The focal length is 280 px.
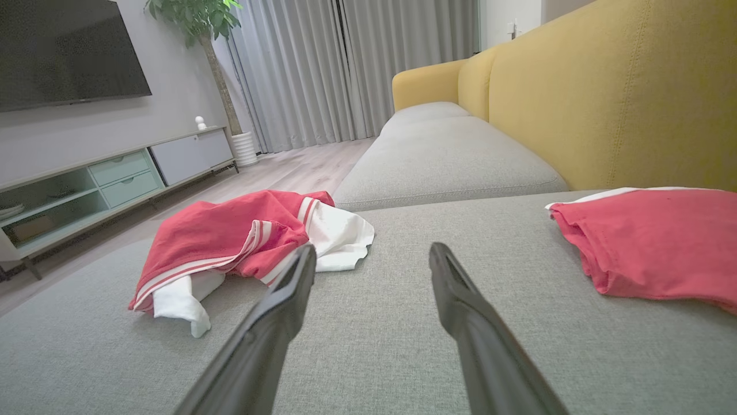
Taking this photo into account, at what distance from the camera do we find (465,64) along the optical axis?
2120 mm

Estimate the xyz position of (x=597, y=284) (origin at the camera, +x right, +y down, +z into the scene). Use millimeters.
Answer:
(195, 46, 237)

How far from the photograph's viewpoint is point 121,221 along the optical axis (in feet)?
7.190

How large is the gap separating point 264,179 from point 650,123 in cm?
259.0

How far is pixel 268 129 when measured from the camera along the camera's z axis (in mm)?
3916

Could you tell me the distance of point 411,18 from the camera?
3116 millimetres

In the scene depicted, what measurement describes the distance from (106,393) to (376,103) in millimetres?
3775

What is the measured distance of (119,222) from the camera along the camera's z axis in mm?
2172

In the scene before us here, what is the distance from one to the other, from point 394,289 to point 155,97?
325.1 centimetres

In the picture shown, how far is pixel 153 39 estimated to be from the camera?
2523mm

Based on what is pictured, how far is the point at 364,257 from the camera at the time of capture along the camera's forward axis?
0.337 metres

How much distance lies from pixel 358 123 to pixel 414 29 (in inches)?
48.07

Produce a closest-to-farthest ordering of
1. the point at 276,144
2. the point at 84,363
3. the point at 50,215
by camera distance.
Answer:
the point at 84,363 < the point at 50,215 < the point at 276,144

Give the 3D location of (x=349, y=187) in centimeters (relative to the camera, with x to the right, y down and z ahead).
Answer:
(-5.1, -11.1, 73.1)

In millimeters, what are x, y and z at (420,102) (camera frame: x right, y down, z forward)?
(490, -1213, 2673)

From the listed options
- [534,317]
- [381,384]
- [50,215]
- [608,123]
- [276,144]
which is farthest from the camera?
[276,144]

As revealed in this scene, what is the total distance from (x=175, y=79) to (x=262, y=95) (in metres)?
1.140

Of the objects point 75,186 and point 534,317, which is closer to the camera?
point 534,317

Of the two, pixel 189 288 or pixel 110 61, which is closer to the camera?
pixel 189 288

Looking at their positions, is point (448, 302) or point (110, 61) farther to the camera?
point (110, 61)

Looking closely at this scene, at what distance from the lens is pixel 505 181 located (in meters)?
0.606

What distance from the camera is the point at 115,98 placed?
2113mm

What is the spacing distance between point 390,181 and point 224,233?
0.452 m
